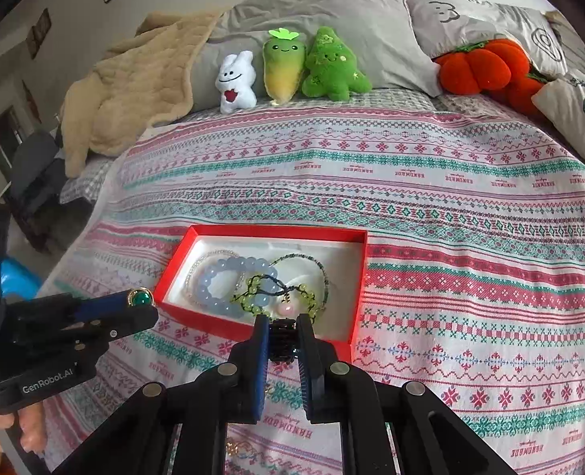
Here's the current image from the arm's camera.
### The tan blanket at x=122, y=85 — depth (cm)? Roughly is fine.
approximately 69 centimeters

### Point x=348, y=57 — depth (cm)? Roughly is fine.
approximately 46 centimeters

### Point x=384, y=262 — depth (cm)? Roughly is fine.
approximately 22 centimeters

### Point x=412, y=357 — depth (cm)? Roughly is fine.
approximately 16 centimeters

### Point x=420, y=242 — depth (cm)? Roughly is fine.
approximately 22 centimeters

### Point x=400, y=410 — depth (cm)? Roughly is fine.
approximately 6 centimeters

